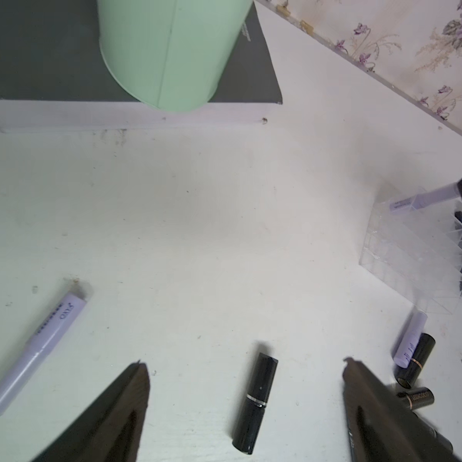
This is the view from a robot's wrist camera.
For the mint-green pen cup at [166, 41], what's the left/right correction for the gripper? left 5.4 cm
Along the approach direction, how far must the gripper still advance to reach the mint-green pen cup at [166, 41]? about 14.2 cm
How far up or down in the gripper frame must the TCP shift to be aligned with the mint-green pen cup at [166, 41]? up 11.4 cm
